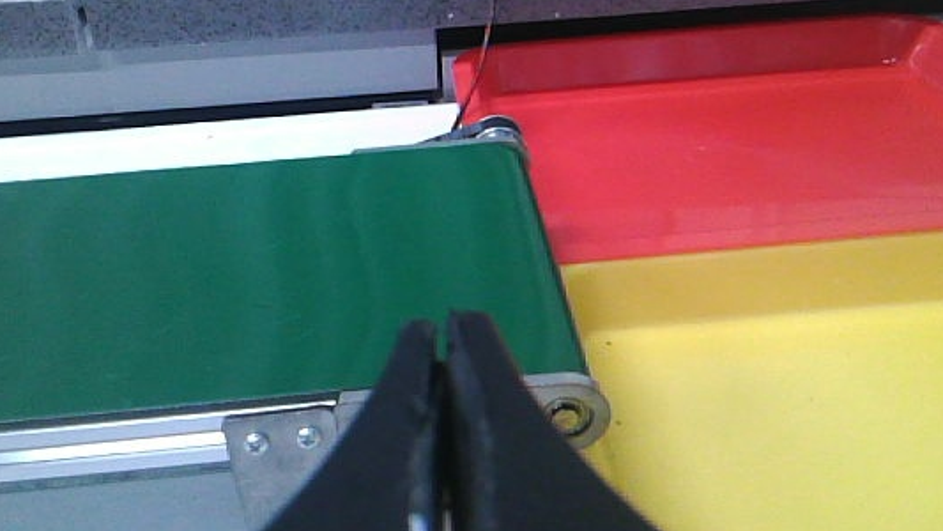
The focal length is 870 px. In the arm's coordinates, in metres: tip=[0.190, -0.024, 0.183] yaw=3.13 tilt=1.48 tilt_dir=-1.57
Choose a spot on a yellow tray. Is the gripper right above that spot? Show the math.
Yellow tray: pixel (797, 399)
Where the gripper would land: below the picture
Error right in the picture ≈ 0.124 m
Error up in the picture ≈ 0.171 m
Picture right, in the arm's axes = (cos(yaw), sin(yaw)) = (cos(3.13), sin(3.13)) = (-1.000, 0.012)
Picture up, in the arm's axes = (-sin(yaw), cos(yaw)) = (-0.012, -1.000)
Move = error right · picture right + error up · picture up = 0.124 · (-1.000, 0.012) + 0.171 · (-0.012, -1.000) = (-0.126, -0.170) m
Goal = tip + move = (0.190, -0.024) + (-0.126, -0.170) = (0.064, -0.194) m
Length of the move = √((-0.126)² + (-0.170)²) = 0.212 m
Lined up (within 0.02 m)? 0.212 ≥ 0.02, so no
